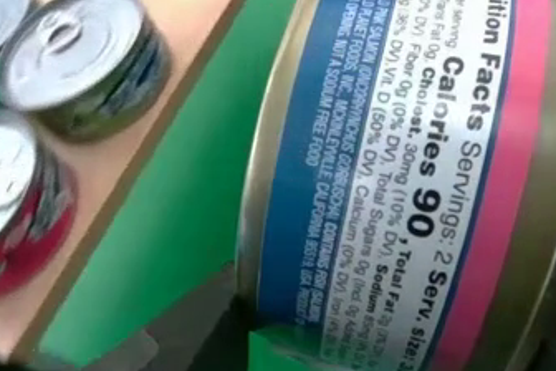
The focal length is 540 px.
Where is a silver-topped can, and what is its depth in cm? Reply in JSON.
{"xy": [85, 63], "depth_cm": 26.2}
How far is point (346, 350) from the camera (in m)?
0.086
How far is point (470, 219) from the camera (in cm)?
7.2
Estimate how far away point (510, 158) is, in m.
0.071
